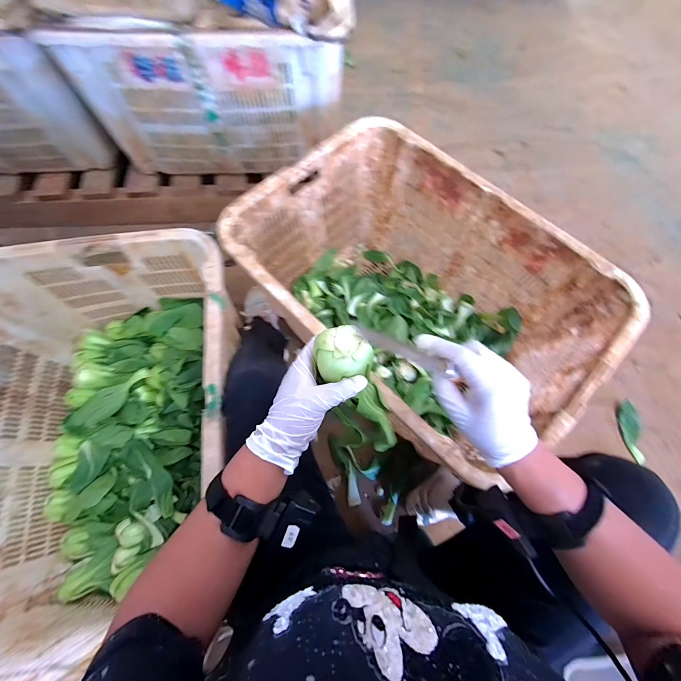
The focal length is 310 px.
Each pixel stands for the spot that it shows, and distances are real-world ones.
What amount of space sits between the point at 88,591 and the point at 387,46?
2.207 meters

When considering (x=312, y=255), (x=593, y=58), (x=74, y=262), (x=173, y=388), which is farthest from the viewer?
(x=593, y=58)

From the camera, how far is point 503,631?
0.234 metres

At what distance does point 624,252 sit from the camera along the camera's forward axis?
3.406ft

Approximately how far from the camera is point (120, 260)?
0.612 meters

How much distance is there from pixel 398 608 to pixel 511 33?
6.986 ft

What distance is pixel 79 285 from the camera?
65.6 cm

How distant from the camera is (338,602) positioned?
0.748ft

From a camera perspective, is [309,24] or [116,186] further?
[116,186]

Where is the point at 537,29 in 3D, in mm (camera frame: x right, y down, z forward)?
(921, -1448, 1433)

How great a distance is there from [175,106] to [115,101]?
13.6cm

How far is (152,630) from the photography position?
0.239 metres

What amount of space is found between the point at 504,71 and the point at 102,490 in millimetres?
2113

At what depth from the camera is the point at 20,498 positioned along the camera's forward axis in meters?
0.602

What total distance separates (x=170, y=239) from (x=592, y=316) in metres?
0.840

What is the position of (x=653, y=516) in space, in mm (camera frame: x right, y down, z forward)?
(322, 181, 316)

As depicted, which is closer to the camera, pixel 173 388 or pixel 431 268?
pixel 173 388

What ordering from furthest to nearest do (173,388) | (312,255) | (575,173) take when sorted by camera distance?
(575,173) → (312,255) → (173,388)

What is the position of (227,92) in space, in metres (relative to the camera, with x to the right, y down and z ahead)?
(-0.255, -0.560, 0.695)

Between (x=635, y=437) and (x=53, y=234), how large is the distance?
1.844 m

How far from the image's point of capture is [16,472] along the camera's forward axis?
0.602m

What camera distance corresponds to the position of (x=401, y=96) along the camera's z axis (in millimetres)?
1260

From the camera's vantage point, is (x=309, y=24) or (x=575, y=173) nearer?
(x=309, y=24)
